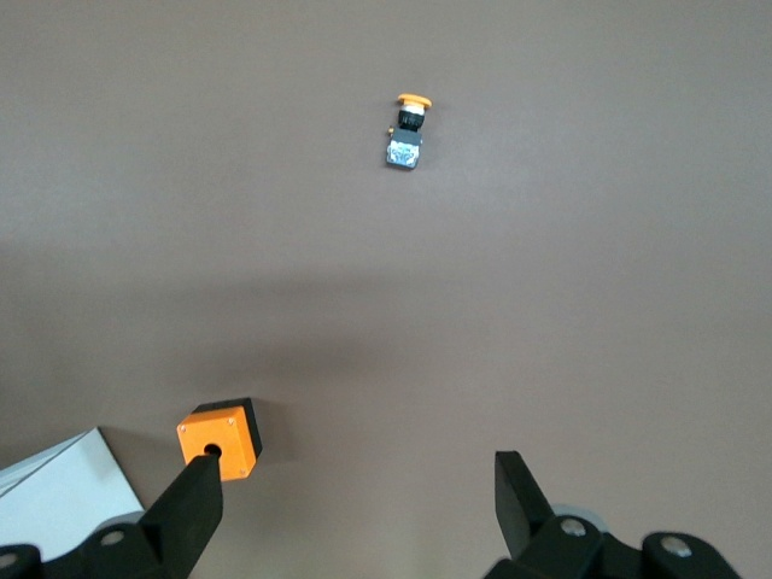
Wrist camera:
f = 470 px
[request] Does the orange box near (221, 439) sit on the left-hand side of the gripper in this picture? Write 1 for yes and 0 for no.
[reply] 1
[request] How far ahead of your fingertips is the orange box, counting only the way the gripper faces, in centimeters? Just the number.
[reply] 37.2
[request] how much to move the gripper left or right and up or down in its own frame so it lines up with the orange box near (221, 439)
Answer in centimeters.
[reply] 18.4 left, 16.0 down
